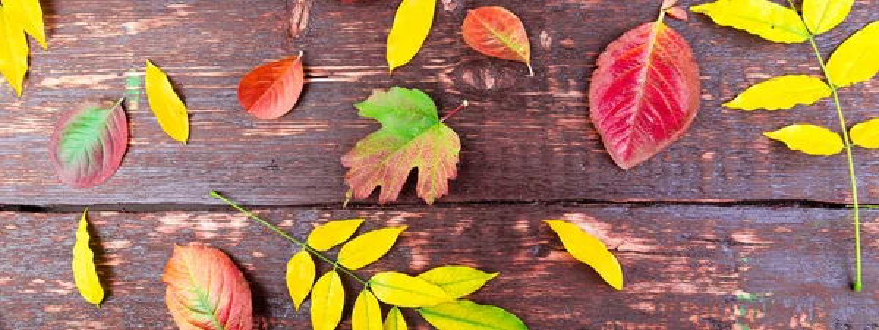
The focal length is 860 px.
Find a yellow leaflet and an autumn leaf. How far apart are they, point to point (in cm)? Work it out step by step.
Yellow leaflet: pixel (781, 93), depth: about 40.9 cm
Autumn leaf: pixel (643, 93), depth: about 40.8 cm
Offset in the image plane: about 6.6 cm
Depth offset = 40.9 - 40.8 = 0.1 cm
Distance = sqrt(offset in the image plane^2 + depth offset^2) = sqrt(6.6^2 + 0.1^2) = 6.6 cm
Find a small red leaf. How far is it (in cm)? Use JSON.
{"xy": [273, 88], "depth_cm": 42.1}
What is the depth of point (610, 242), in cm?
42.2
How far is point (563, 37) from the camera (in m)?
0.424
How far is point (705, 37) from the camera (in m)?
0.420
